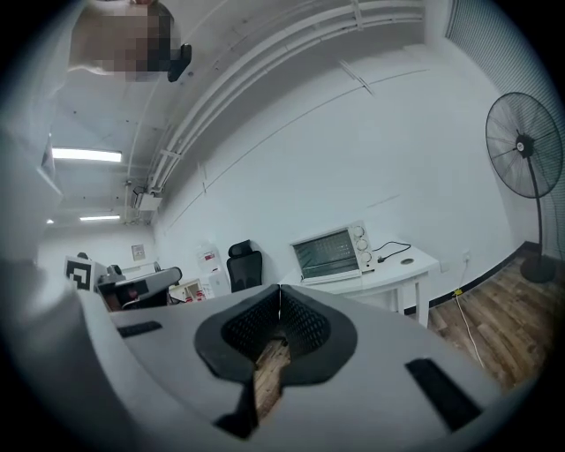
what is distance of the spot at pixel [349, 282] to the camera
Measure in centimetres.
~56 cm
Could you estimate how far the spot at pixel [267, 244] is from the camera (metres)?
~1.43 m
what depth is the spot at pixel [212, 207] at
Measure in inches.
~74 in
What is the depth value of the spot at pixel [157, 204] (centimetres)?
~286 cm
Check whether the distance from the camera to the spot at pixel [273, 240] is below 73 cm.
no
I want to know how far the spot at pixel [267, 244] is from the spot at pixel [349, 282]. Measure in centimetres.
~99 cm
